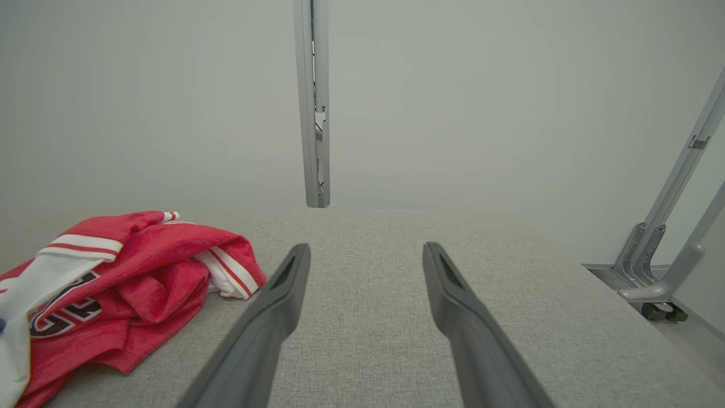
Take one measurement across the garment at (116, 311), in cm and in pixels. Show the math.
True size ≈ 11.3 cm
Endpoints: (67, 230), (144, 357)
Apparent size = √((144 − 67)² + (357 − 230)²) = 149 px
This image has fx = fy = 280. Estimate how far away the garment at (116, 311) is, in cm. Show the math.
Distance from the camera = focal length × true size / apparent size = 280 × 11.3 / 149 = 21.2 cm
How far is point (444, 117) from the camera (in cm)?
69.2
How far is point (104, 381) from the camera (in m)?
0.189
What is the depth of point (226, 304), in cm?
25.8
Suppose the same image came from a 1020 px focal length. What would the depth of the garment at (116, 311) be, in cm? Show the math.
Distance from the camera = focal length × true size / apparent size = 1020 × 11.3 / 149 = 77.4 cm
